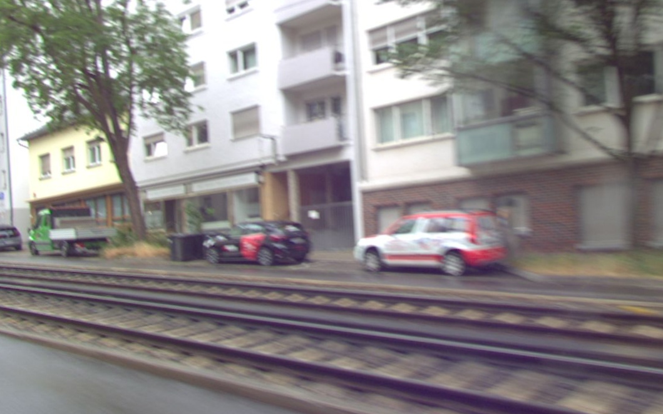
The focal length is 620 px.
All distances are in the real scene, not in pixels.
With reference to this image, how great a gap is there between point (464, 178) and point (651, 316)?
489 inches

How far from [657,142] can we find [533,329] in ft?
22.2

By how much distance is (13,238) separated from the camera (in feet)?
122

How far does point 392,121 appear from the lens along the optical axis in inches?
908

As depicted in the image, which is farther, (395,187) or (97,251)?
(97,251)

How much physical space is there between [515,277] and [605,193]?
460 centimetres

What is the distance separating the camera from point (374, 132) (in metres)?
23.2

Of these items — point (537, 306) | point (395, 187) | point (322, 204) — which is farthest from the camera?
point (322, 204)

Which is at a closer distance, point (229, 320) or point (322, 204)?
point (229, 320)

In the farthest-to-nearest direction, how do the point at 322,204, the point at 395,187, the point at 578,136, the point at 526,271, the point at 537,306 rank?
the point at 322,204 > the point at 395,187 > the point at 578,136 > the point at 526,271 > the point at 537,306

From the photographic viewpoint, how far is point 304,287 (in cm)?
1340

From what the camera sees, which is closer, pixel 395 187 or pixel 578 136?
pixel 578 136

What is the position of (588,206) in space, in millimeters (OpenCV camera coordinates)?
(7460, -28, 17926)

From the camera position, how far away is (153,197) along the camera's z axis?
108ft

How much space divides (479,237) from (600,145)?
17.0 ft

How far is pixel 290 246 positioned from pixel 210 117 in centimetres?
1137

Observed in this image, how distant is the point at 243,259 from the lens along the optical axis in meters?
20.8

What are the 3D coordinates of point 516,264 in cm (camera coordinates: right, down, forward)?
(483, 146, 1617)

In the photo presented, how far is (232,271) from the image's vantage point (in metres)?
21.1

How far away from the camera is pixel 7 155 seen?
46157mm

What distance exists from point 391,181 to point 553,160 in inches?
239

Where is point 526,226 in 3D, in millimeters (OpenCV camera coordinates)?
(6055, 595, 19203)

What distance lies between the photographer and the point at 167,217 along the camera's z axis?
115 feet
